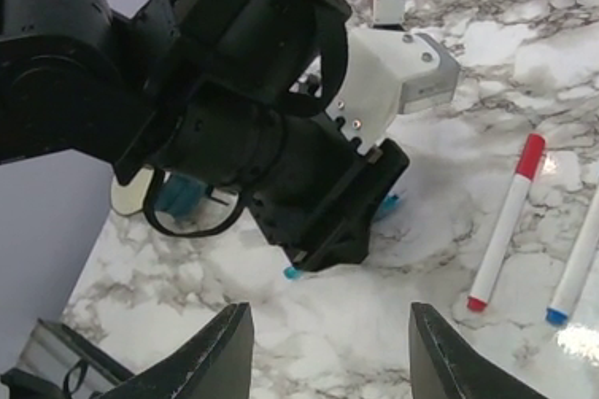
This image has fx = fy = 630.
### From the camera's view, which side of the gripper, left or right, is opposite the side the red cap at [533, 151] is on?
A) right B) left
B)

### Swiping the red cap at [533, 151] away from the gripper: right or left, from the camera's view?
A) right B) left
A)

